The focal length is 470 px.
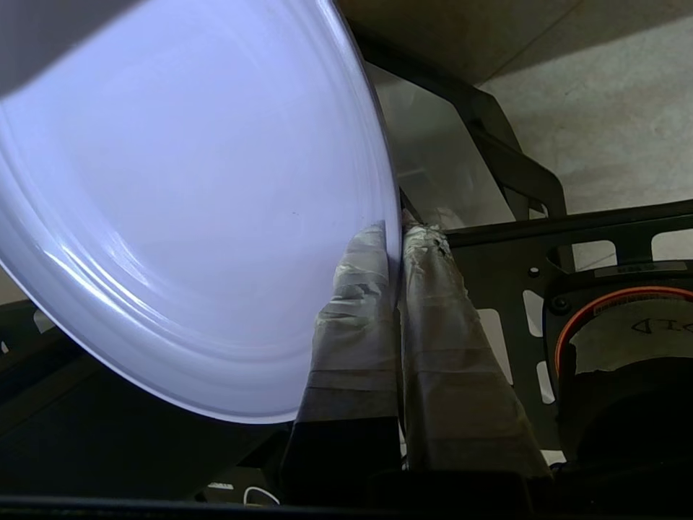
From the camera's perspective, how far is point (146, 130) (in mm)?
191

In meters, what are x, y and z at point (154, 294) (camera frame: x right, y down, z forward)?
(-0.093, 0.017, 0.226)

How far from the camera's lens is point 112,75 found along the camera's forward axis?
0.591 feet

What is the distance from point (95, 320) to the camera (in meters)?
0.223

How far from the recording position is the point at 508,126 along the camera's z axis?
611 millimetres

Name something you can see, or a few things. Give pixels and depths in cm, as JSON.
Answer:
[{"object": "pale tiled floor", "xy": [627, 115], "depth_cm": 61.0}]

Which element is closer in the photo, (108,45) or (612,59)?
(108,45)

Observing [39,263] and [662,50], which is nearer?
[39,263]

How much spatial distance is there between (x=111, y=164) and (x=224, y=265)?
66 mm

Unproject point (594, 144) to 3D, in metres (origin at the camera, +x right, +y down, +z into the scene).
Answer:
(0.348, -0.161, 0.645)

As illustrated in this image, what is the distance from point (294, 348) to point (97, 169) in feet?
0.391

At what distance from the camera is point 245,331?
209mm

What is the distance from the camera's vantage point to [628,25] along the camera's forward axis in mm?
556

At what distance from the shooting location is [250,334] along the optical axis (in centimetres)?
20.7

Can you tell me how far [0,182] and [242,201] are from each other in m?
0.113

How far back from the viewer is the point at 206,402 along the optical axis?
0.659ft

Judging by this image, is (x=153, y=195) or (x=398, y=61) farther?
(x=398, y=61)

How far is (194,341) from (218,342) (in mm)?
13
